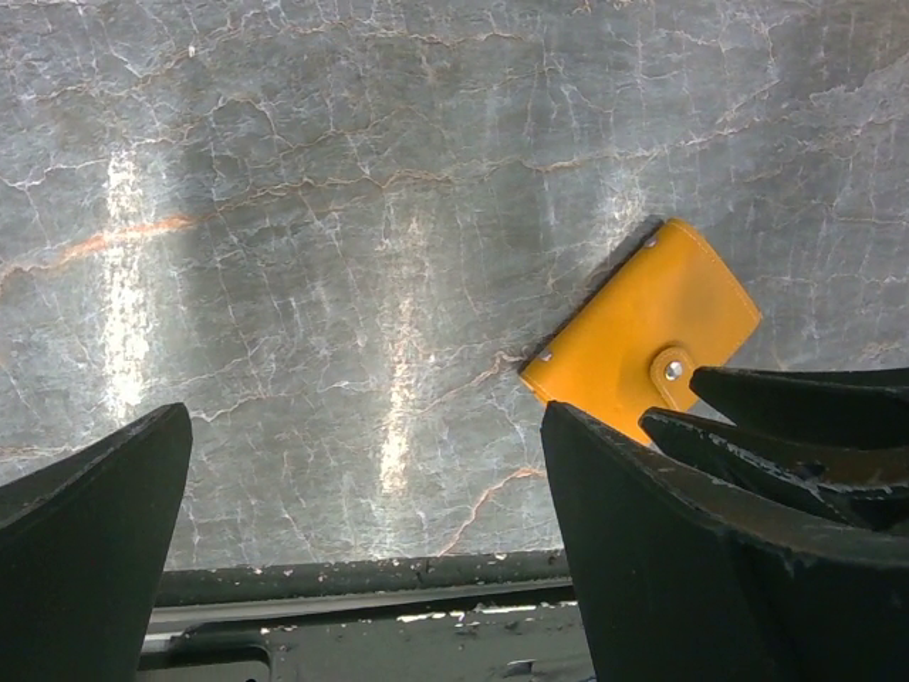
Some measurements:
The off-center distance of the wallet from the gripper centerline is 0.14 m to the right.
